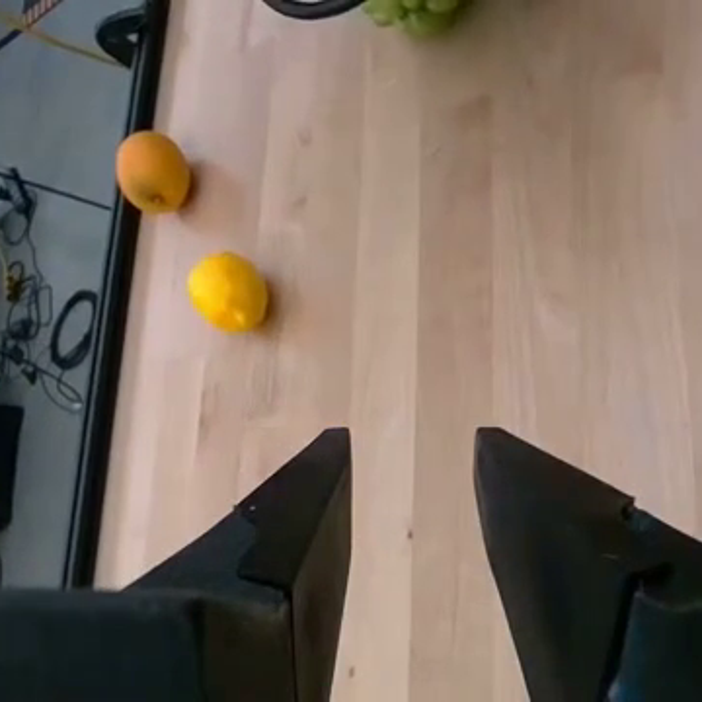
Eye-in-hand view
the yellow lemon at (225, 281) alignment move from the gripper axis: Left by 3.8 inches, down by 1.6 inches
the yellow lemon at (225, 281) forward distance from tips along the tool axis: 12.5 inches
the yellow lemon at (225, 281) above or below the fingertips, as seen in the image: Above
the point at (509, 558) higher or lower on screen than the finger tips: Lower
